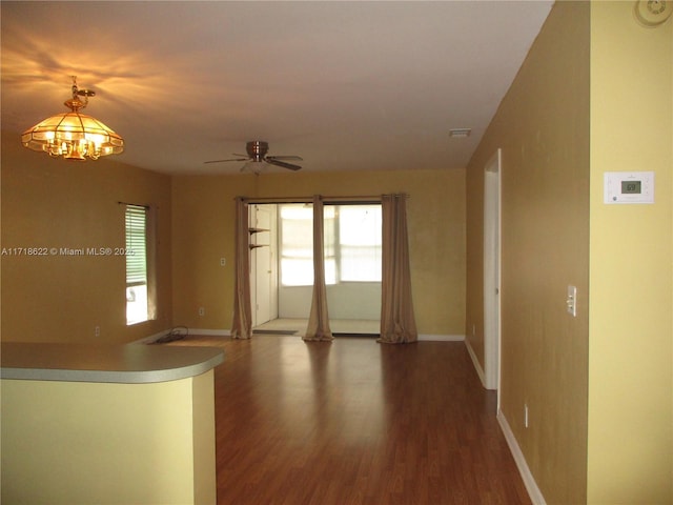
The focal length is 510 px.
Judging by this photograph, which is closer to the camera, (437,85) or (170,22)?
(170,22)

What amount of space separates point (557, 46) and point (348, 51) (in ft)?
3.61

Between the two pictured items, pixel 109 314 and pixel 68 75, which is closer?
pixel 68 75

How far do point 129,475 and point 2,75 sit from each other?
8.56 feet

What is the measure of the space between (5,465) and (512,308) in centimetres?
290

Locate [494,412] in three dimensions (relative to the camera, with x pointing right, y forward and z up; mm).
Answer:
(1300, 4188, -1317)

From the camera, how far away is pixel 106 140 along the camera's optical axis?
3068 millimetres

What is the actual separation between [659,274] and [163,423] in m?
1.94

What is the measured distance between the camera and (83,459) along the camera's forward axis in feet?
6.86

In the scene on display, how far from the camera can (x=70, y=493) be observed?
211 centimetres

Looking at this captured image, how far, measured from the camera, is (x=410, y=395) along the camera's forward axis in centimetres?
471

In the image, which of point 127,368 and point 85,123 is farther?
point 85,123

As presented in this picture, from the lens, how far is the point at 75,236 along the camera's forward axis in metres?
5.73

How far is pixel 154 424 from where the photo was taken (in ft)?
6.72

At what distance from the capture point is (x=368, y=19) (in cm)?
244

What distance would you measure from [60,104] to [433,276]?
5245 mm

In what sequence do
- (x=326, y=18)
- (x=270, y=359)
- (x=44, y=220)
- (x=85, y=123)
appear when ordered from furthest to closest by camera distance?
(x=270, y=359) → (x=44, y=220) → (x=85, y=123) → (x=326, y=18)

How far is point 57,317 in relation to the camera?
547cm

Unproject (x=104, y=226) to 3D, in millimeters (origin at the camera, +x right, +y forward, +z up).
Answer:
(-2859, 6285, 318)

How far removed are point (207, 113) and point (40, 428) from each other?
2745 millimetres

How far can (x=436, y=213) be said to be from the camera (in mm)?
7410

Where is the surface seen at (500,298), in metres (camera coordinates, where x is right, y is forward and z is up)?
(1.25, 3.89, -0.35)

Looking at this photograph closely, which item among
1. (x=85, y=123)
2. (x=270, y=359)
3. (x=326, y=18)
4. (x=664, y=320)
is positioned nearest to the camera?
(x=664, y=320)
